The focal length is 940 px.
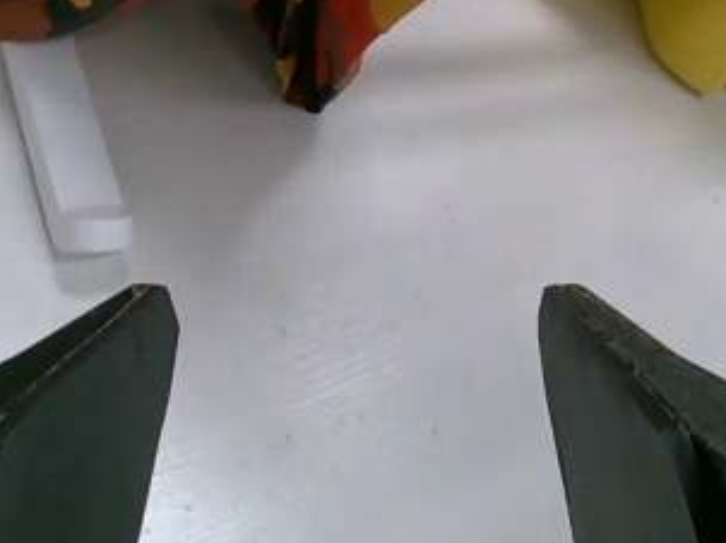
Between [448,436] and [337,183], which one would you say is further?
[337,183]

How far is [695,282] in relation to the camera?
0.542 metres

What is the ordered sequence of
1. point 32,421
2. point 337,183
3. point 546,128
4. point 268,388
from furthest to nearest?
point 546,128 → point 337,183 → point 268,388 → point 32,421

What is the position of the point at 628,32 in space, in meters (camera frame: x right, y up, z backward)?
(0.189, 0.170, -0.652)

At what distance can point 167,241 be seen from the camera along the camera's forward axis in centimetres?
43.5

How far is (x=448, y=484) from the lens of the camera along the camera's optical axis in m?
0.419

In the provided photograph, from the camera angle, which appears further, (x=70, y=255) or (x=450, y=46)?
(x=450, y=46)

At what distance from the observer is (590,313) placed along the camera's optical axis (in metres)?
0.124

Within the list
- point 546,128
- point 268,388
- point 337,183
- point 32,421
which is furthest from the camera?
point 546,128

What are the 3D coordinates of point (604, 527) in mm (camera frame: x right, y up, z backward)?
(28, -30, -112)

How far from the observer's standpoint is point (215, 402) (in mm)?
402

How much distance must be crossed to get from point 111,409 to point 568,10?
585mm

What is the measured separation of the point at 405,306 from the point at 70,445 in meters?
0.359

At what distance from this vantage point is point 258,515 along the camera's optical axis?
38.4cm

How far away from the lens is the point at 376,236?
0.479 metres

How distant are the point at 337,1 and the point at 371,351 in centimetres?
16.3

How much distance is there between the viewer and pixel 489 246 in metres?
0.501

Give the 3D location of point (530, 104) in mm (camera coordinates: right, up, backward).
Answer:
(104, 104, -575)

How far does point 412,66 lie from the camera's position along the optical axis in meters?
0.556

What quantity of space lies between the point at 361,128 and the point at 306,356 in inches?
5.79

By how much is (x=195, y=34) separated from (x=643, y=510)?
18.03 inches

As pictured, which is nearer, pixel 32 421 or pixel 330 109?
pixel 32 421

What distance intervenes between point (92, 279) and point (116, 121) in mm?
91
